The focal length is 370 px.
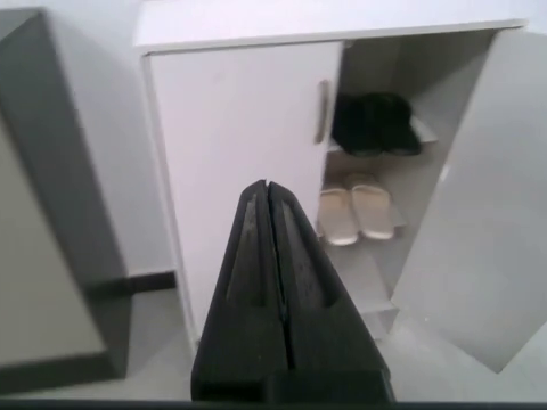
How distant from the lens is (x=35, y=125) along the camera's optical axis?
0.481 metres

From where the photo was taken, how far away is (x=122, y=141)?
735 mm

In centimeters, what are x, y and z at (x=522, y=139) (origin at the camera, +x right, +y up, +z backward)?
(33.0, 8.7, -54.2)

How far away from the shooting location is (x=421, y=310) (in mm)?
812

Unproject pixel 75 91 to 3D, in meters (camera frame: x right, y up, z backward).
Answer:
(-0.359, 0.206, -0.655)

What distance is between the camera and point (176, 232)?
0.566 m

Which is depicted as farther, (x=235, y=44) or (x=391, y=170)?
(x=391, y=170)

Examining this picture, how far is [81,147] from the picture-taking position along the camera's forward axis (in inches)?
26.36

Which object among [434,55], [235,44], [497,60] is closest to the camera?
[235,44]

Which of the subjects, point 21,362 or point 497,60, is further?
point 21,362

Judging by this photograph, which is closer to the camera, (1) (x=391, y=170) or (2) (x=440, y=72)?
(2) (x=440, y=72)

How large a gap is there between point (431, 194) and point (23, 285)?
69.5cm

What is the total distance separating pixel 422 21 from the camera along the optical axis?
47.8cm

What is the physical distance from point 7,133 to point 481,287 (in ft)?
2.473

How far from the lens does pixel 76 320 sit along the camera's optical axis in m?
0.653

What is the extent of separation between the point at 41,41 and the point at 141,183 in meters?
0.340

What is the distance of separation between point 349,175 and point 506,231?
0.350 metres

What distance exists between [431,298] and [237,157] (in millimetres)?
511

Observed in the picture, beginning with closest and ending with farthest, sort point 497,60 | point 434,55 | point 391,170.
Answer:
point 497,60 → point 434,55 → point 391,170

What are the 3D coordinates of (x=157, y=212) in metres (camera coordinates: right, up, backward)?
(-0.271, -0.017, -0.855)

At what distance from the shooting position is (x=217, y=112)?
1.511 ft

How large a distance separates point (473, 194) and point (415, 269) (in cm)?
20.7

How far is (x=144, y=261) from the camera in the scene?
950 mm
